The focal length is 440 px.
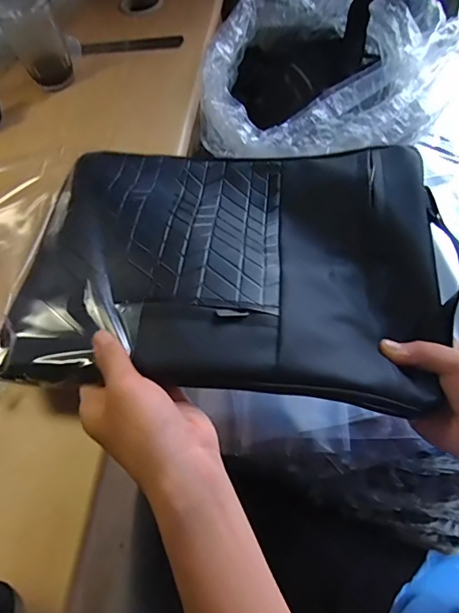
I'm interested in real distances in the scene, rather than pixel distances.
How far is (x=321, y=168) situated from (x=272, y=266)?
13.7cm

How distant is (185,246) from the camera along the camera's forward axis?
1.264 feet

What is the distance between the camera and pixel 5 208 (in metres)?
0.487

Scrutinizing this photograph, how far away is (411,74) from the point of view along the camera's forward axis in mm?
584

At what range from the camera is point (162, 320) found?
1.092 ft

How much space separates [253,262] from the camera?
376 mm

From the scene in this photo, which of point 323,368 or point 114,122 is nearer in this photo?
point 323,368

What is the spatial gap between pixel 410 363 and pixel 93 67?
578mm

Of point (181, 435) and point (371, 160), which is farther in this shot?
point (371, 160)

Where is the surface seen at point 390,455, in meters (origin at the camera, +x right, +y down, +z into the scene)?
(0.186, 0.172, 0.501)

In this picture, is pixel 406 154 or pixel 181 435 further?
pixel 406 154

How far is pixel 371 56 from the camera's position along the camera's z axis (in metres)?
0.724

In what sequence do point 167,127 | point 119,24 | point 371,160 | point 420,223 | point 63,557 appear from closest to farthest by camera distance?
point 63,557
point 420,223
point 371,160
point 167,127
point 119,24

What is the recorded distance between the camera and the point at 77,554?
0.316 m

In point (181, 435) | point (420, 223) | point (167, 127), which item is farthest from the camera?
point (167, 127)

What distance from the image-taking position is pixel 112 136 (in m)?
0.550

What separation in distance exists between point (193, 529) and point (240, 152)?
1.487 feet

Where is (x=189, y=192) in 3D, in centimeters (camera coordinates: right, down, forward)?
(-4.1, -11.6, 45.8)

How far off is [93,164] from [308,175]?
222 millimetres

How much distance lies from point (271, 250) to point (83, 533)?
0.882ft

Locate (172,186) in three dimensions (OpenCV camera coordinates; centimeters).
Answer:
(-5.8, -12.2, 45.8)

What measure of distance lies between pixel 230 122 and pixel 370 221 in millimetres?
251

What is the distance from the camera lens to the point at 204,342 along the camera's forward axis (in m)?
0.321
